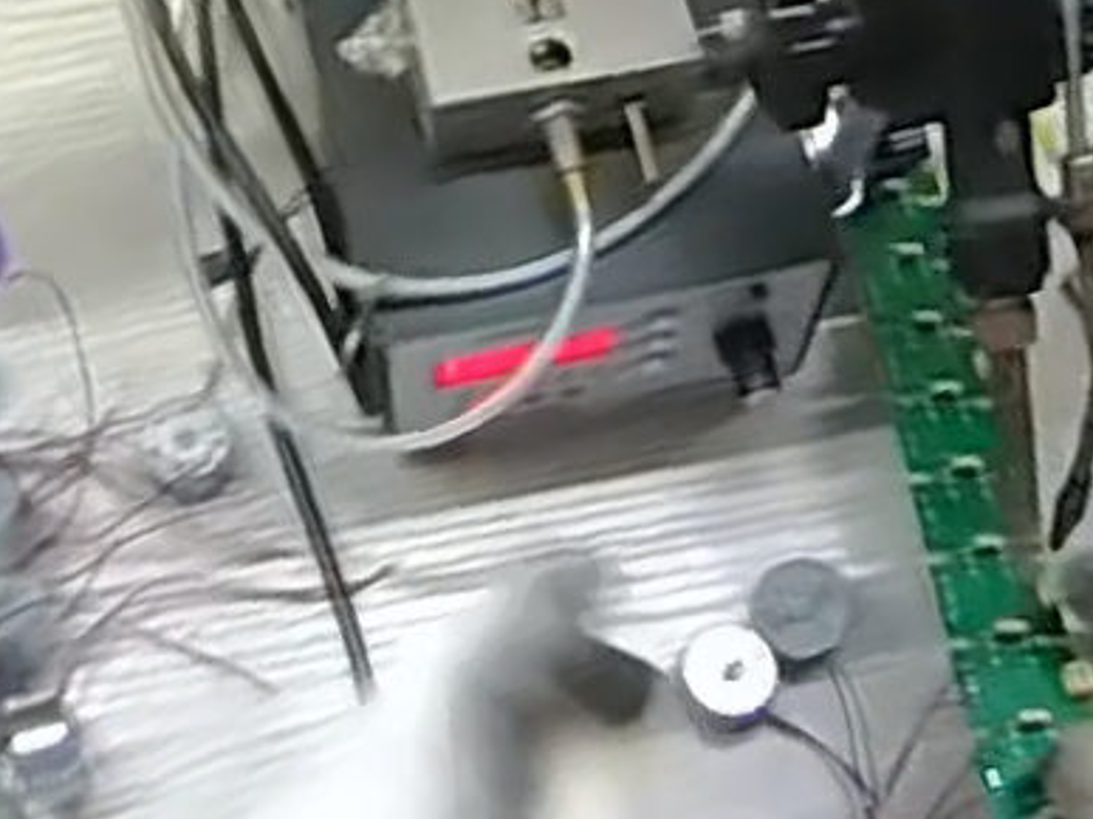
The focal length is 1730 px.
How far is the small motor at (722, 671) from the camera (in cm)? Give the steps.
Endpoints: (729, 622), (729, 732)
Physical size ≈ 2.7 cm
Apparent size = 732 − 622 = 110 px
Distance = focal length × physical size ÷ apparent size = 1730 × 2.7 ÷ 110 = 42.5 cm
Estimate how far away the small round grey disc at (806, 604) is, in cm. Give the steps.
Endpoints: (800, 558), (800, 664)
Physical size ≈ 2.7 cm
Apparent size = 664 − 558 = 106 px
Distance = focal length × physical size ÷ apparent size = 1730 × 2.7 ÷ 106 = 44.1 cm
